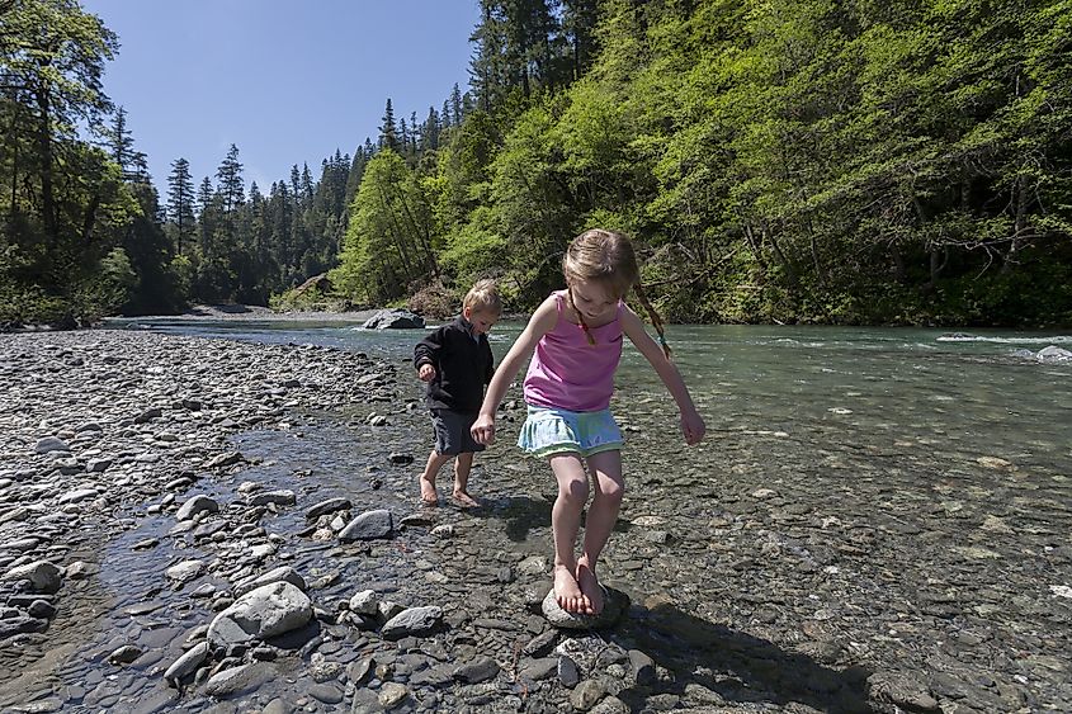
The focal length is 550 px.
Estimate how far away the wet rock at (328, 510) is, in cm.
397.8
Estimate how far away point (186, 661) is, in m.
2.223
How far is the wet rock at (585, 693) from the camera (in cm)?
210.5
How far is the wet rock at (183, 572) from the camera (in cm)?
308.2
